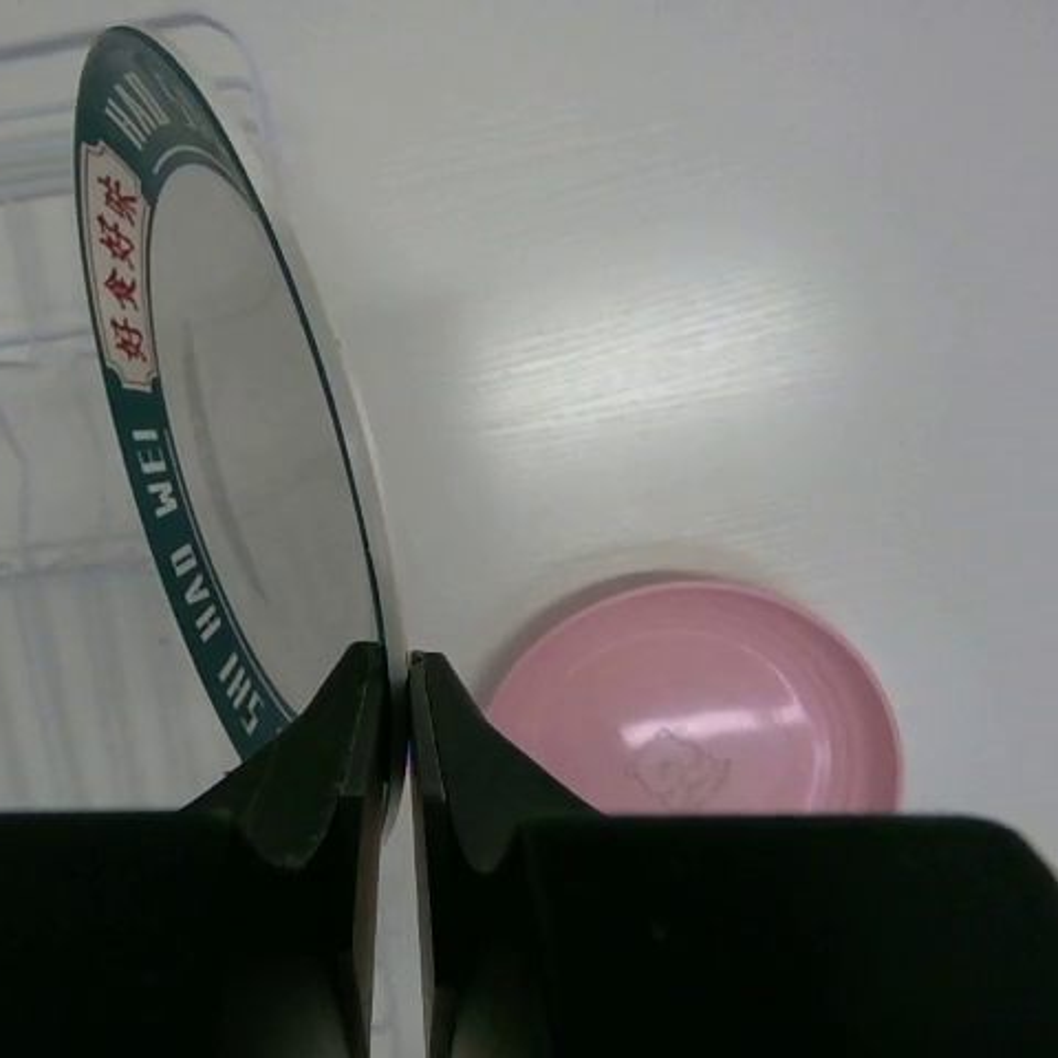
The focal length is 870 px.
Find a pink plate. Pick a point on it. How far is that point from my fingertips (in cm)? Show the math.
Where the fingertips would meet: pixel (387, 666), depth ≈ 14.9 cm
Pink plate: pixel (684, 695), depth ≈ 41.3 cm
Forward = object depth − fingertip depth = 41.3 − 14.9 = 26.4 cm
Right of the fingertips ≈ 13.7 cm
Down from the fingertips ≈ 5.3 cm
Straight-line distance = √(forward² + right² + down²) = √(26.4² + 13.7² + 5.3²) = 30.2 cm
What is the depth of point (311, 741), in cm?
9.9
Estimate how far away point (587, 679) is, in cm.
41.3
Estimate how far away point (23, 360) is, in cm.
39.8
